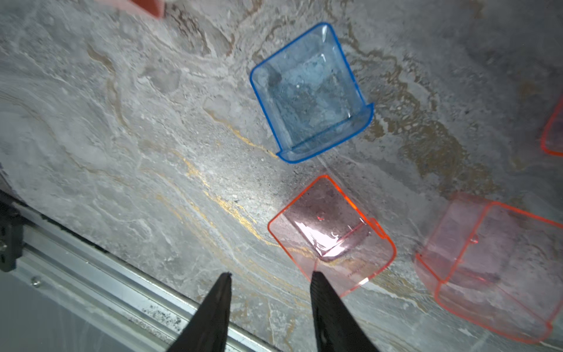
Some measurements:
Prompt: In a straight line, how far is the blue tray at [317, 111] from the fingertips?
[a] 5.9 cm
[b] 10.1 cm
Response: b

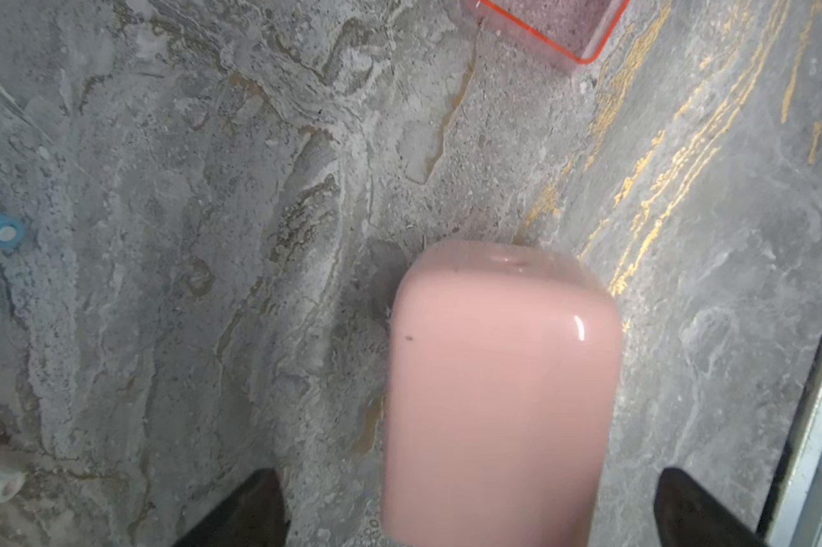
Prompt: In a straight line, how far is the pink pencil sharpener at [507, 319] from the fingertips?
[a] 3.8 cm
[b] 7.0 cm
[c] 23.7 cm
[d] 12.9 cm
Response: a

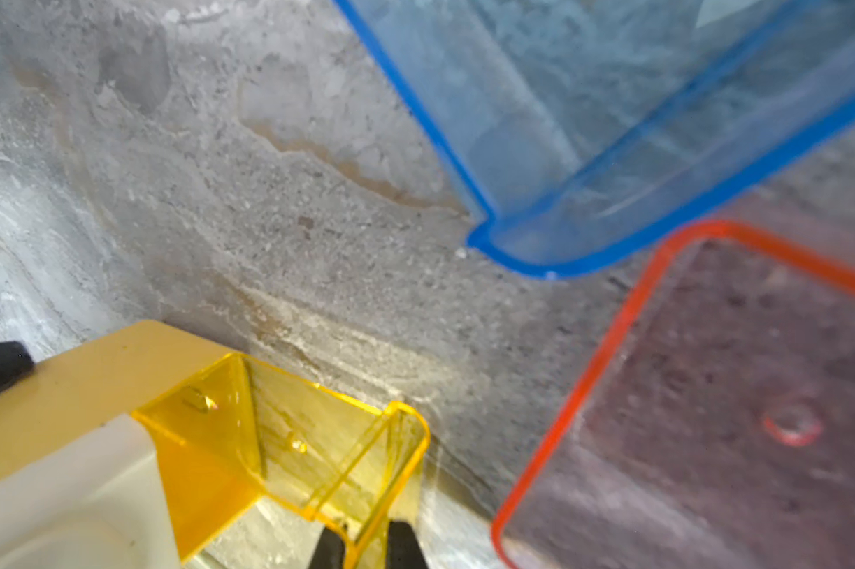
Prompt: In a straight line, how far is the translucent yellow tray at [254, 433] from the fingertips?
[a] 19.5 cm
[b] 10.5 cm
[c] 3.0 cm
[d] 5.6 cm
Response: d

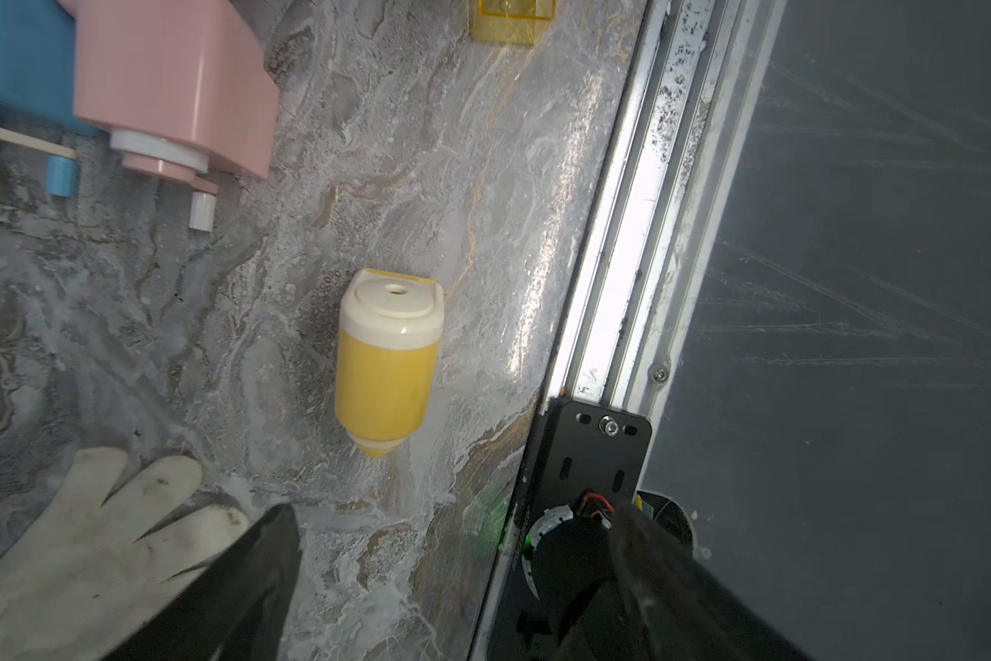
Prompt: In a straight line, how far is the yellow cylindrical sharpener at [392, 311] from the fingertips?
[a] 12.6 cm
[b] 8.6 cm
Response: b

